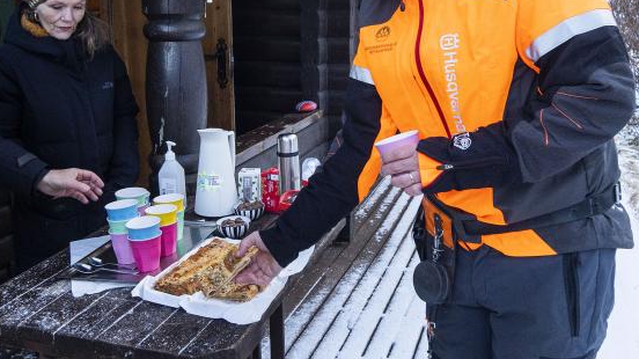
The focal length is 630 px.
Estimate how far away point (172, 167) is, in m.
2.455
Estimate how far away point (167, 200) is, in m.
2.109
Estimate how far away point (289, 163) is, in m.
3.156
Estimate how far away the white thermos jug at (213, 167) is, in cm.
252.0
